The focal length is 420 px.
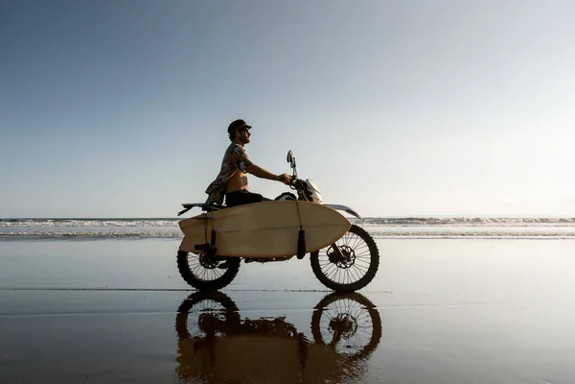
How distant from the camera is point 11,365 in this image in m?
2.61

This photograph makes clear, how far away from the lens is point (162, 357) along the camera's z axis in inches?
111

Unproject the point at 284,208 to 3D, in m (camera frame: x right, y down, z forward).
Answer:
(-0.04, 0.22, 5.50)

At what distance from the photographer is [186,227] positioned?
5.80 metres

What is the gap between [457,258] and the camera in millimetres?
9602

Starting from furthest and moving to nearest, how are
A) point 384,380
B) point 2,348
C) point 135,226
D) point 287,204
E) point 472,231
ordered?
point 135,226 → point 472,231 → point 287,204 → point 2,348 → point 384,380

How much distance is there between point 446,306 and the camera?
464 cm

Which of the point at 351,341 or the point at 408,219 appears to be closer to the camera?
the point at 351,341

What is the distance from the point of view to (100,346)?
3.06 m

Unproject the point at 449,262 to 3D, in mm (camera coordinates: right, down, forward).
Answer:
(3474, 1506, 8875)

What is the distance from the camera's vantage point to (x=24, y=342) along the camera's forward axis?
3.13 meters

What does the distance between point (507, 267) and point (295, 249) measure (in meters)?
5.02

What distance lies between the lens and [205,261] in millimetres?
5777

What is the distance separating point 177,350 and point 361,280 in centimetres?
330

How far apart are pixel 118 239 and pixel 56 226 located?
20094mm

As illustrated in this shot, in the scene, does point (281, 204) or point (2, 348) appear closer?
point (2, 348)

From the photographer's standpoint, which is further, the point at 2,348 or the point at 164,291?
the point at 164,291

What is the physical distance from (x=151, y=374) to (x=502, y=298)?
4.40 m

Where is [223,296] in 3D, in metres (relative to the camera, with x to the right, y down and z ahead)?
(-0.83, 1.35, 5.40)

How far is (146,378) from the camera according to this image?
2.40 meters

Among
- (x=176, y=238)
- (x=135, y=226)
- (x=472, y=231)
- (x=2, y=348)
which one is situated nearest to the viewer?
(x=2, y=348)

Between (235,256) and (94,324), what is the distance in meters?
2.14

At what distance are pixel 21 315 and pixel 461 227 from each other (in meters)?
26.9
